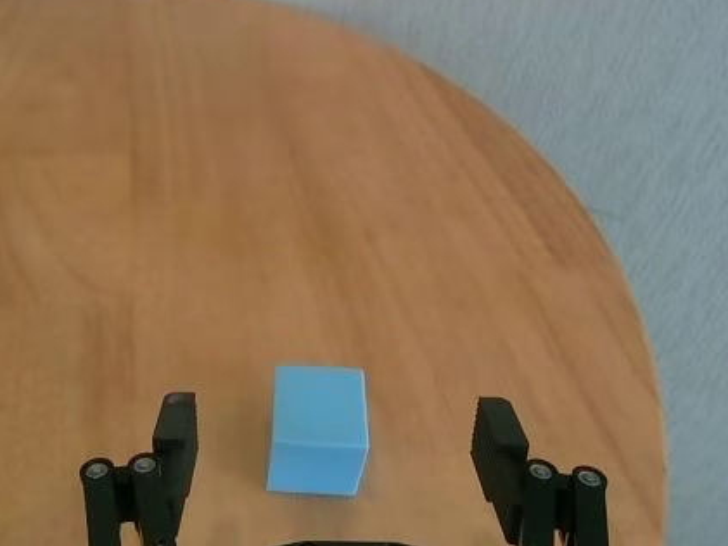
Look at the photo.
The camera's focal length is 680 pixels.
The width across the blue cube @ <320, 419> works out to 2.9 cm.
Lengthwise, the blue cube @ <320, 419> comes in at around 4.1 cm.
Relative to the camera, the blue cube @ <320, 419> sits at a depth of 21.2 cm.
